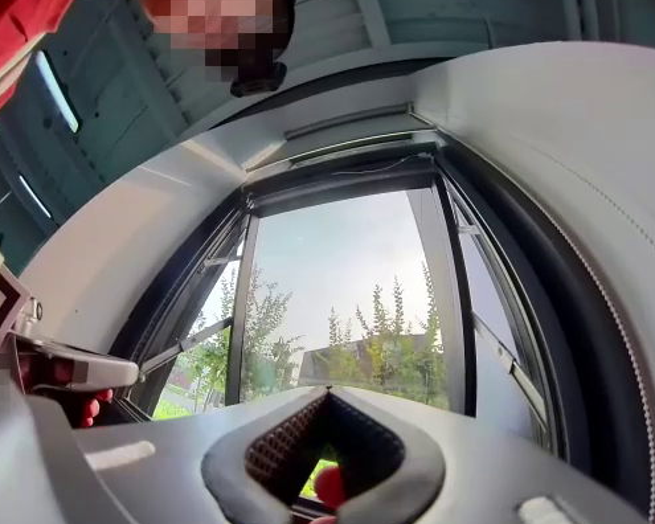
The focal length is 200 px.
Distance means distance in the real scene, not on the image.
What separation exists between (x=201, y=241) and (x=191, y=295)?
0.510ft

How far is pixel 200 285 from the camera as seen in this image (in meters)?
0.523

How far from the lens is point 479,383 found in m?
0.322

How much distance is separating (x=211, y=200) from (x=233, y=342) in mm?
467

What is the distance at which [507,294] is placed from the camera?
268mm

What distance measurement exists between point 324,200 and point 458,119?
1.552 ft

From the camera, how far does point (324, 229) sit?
666mm

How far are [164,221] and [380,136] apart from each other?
69.8cm

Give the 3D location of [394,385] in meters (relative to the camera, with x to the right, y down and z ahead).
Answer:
(0.168, 0.301, 0.425)

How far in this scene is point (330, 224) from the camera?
667 mm

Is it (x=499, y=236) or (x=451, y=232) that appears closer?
(x=499, y=236)

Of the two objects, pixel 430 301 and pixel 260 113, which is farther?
pixel 260 113

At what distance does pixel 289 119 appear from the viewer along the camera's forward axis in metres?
1.126

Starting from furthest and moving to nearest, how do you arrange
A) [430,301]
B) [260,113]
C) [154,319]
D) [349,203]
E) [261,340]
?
[260,113] → [349,203] → [261,340] → [430,301] → [154,319]

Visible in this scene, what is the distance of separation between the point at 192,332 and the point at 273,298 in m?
0.260

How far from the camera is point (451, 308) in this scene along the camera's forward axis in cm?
44.8

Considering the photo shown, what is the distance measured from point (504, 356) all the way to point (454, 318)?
0.200 meters

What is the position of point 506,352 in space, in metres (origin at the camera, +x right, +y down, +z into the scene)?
(0.281, 0.133, 0.233)

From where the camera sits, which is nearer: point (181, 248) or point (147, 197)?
point (147, 197)

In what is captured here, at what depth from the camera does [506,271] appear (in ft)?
0.726

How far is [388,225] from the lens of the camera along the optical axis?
603mm

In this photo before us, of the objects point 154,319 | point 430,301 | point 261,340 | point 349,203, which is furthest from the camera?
point 349,203

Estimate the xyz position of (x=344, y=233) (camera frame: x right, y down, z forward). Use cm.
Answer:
(5.4, -9.0, 63.8)
